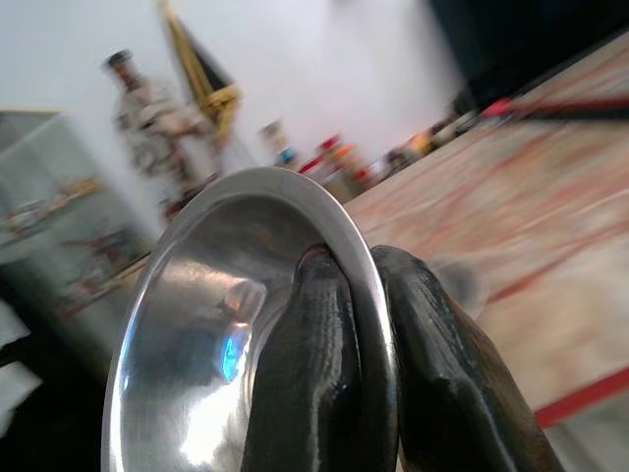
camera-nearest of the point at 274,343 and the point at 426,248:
the point at 274,343
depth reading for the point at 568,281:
362 mm
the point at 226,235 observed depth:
139 mm
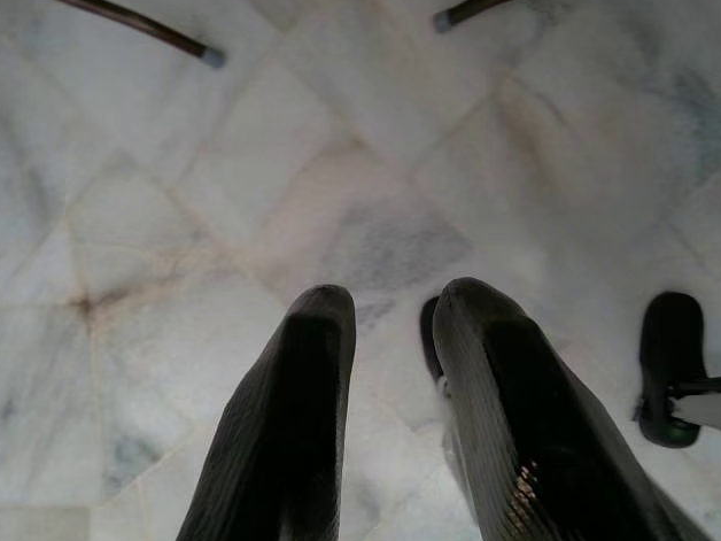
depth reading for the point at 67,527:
740 mm
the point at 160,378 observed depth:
714 mm
